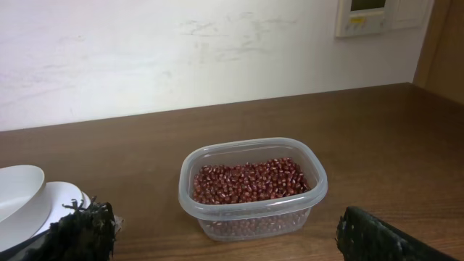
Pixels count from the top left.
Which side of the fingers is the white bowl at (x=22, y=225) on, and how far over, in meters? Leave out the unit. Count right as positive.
-0.213
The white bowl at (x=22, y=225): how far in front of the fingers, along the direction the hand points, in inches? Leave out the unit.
4.1
